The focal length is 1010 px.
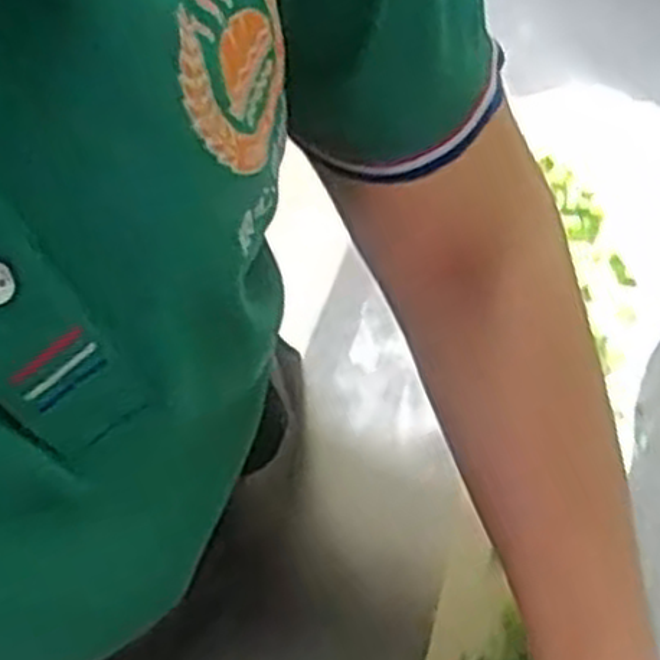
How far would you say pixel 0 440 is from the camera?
250 millimetres

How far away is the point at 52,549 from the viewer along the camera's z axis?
27.9 cm

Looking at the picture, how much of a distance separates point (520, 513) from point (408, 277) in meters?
0.102

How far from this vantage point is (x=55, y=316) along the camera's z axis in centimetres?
24.6

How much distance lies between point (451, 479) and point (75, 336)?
349 millimetres

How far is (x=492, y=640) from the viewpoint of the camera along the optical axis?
493 mm

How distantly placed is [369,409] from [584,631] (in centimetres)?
24.1

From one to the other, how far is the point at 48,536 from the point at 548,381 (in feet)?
0.637

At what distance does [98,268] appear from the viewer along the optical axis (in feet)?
0.813

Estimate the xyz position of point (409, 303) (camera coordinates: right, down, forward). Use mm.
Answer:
(32, -10, 395)

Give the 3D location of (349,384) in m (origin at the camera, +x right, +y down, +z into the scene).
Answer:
(0.013, 0.033, 0.607)

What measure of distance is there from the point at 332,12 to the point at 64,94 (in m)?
0.097

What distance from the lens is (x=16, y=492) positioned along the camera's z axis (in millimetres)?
259

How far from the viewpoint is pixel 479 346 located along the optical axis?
1.275ft

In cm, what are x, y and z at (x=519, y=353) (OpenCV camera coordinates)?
(7.3, 0.9, 38.5)

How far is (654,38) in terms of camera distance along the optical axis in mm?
819

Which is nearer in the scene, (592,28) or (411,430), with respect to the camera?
(411,430)

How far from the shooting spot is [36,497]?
26.4cm

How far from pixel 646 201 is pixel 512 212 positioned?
34.7 cm
